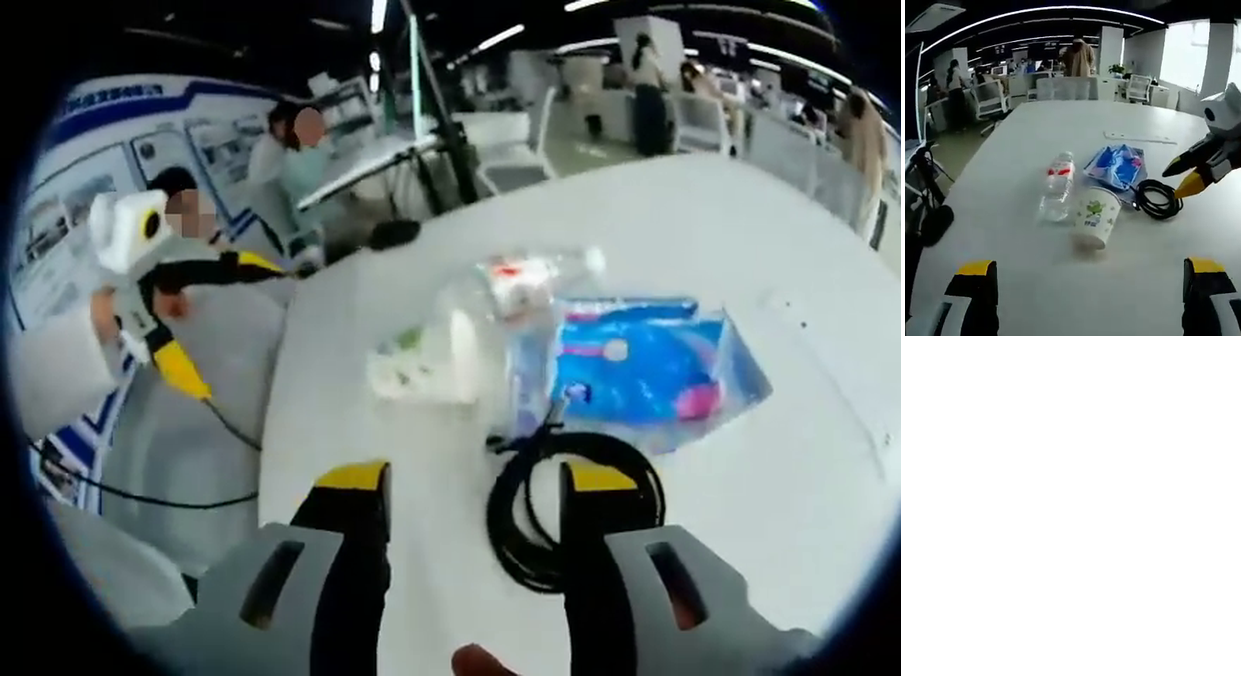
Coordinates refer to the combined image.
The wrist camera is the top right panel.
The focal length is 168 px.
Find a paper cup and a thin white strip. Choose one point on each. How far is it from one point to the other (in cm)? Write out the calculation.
Paper cup: at (1097, 216), depth ≈ 23.3 cm
Thin white strip: at (1140, 138), depth ≈ 57.9 cm
Gap across the image ≈ 28.1 cm
Depth gap = 57.9 - 23.3 = 34.6 cm
Distance = sqrt(gap across the image^2 + depth gap^2) = sqrt(28.1^2 + 34.6^2) = 44.6 cm
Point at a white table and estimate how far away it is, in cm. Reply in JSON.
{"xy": [1070, 301], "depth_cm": 18.8}
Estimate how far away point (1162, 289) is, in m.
0.202
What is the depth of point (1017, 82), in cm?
361.3
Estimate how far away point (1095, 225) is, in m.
0.224
